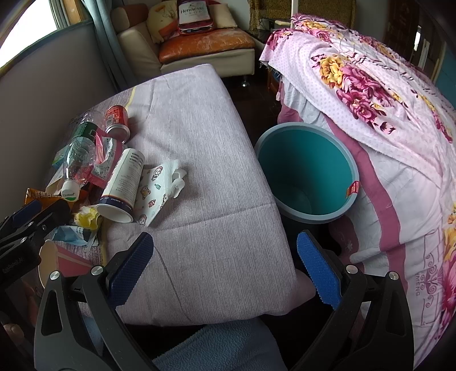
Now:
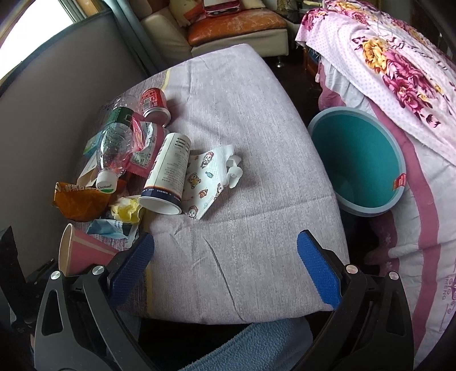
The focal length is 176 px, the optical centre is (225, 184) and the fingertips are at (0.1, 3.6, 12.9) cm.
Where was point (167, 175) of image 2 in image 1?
[121, 186]
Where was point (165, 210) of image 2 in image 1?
[119, 218]
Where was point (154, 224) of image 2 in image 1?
[110, 231]
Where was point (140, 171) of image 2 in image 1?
[99, 183]
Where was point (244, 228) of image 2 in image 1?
[187, 235]
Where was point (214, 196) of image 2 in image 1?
[160, 205]
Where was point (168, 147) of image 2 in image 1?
[124, 161]
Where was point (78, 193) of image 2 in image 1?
[46, 200]
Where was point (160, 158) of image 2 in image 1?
[116, 171]
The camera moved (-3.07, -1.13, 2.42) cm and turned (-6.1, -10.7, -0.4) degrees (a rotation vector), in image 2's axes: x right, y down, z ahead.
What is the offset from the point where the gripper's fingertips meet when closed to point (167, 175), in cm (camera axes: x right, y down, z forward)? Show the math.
Same point in image 1: (121, 186)
Lens distortion: too large to triangulate
Estimated depth ≈ 20.9 cm
Right of the camera = (x − centre x) × depth / focal length = (167 − 225) × 20.9 / 176 = -6.9 cm
Down from the camera = (y − centre y) × depth / focal length = (175 − 184) × 20.9 / 176 = -1.1 cm
Offset = (right, down, depth) − fingertips = (-6.9, -1.1, 20.9) − (0.1, 3.6, 12.9) = (-7.0, -4.7, 8.0) cm
Would the fingertips close on that exact spot? no
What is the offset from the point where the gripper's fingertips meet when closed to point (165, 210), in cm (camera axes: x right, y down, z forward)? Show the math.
Same point in image 1: (119, 218)
Lens distortion: too large to triangulate
Estimated depth ≈ 22.7 cm
Right of the camera ≈ -8.1 cm
Down from the camera ≈ 3.6 cm
Offset = (right, down, depth) − fingertips = (-8.1, 3.6, 22.7) − (0.1, 3.6, 12.9) = (-8.2, 0.0, 9.8) cm
Would the fingertips close on that exact spot? no
